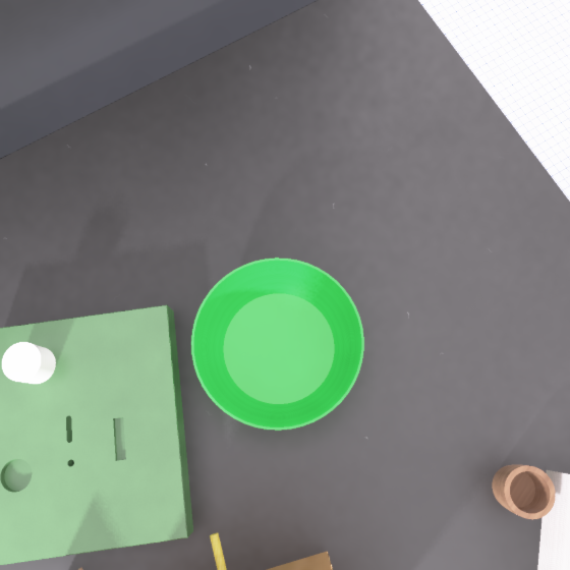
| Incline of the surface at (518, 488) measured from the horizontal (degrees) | 0 deg |
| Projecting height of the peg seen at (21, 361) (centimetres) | 2.6 centimeters |
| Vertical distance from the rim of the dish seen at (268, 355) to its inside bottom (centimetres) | 3.9 centimeters |
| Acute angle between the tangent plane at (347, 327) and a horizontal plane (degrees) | 63 deg |
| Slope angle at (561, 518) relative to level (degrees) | 90 deg |
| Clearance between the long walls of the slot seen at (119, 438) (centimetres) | 0.8 centimeters |
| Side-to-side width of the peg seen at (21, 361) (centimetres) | 2.9 centimeters |
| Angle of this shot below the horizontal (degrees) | 76 deg |
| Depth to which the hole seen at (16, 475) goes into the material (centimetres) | 0.6 centimeters |
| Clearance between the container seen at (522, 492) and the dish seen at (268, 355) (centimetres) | 13.2 centimeters |
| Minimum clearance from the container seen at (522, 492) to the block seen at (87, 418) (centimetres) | 23.5 centimeters |
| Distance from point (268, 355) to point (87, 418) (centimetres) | 15.0 centimeters |
